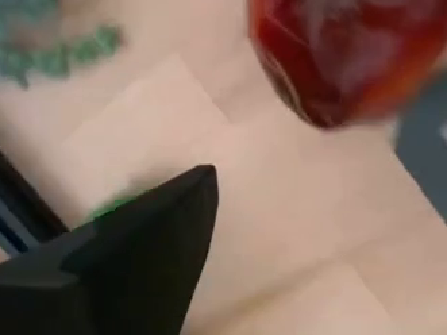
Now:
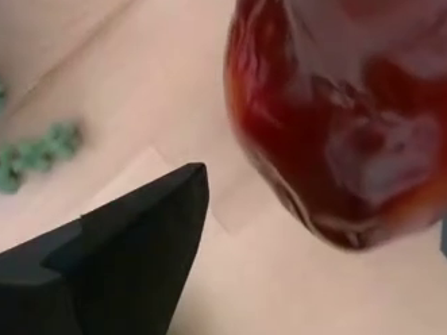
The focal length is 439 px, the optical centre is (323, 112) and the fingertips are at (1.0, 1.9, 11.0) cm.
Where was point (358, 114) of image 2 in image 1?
[341, 29]
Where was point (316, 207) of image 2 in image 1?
[306, 94]
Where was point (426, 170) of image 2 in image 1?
[380, 73]
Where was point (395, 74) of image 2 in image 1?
[364, 6]
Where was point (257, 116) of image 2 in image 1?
[272, 24]
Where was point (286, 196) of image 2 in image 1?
[284, 89]
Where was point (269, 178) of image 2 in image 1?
[273, 75]
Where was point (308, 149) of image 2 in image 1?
[305, 52]
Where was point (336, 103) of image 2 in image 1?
[326, 20]
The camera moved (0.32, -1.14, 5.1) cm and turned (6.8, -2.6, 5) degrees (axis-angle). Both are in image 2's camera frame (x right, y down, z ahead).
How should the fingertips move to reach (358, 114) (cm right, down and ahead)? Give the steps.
Same point in image 1: (341, 29)
Lens distortion: small
Corrected for the turn = (341, 29) rotated by (-6.8, 2.6, -5) degrees = (356, 80)
Disparity in y = 80 - 114 = -34 px
Pixels from centre = 80 - 112 = -32 px
Depth = (focal length * move down - pixels from centre * move ahead) / disparity = (439 * (-1.14) - (-32) * 5.1) / (-34) = (-500.46 - (-163.2)) / (-34) = -337.26 / (-34) = 9.9 cm
Right of the camera = (x - centre x) * depth / focal length = (358 - 323) * 9.9 / 439 = 0.8 cm
Down from the camera = (y - centre y) * depth / focal length = (114 - 112) * 9.9 / 439 = 0.0 cm
Offset = (right, down, depth) - fingertips = (0.8, 0.0, 9.9) - (1.0, 1.9, 11.0) = (-0.2, -1.9, -1.1) cm
Would closing now pinch that exact spot? no
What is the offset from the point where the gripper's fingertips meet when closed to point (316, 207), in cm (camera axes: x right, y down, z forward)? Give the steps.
Same point in image 1: (306, 94)
Lens distortion: small
Corrected for the turn = (306, 94) rotated by (-6.8, 2.6, -5) degrees = (327, 147)
Disparity in y = 147 - 207 = -60 px
Pixels from centre = 147 - 112 = 35 px
Depth = (focal length * move down - pixels from centre * move ahead) / disparity = (439 * (-1.14) - 35 * 5.1) / (-60) = (-500.46 - 178.5) / (-60) = -678.96 / (-60) = 11.3 cm
Right of the camera = (x - centre x) * depth / focal length = (316 - 323) * 11.3 / 439 = -0.2 cm
Down from the camera = (y - centre y) * depth / focal length = (207 - 112) * 11.3 / 439 = 2.4 cm
Offset = (right, down, depth) - fingertips = (-0.2, 2.4, 11.3) - (1.0, 1.9, 11.0) = (-1.2, 0.5, 0.3) cm
Would closing now pinch that exact spot? yes
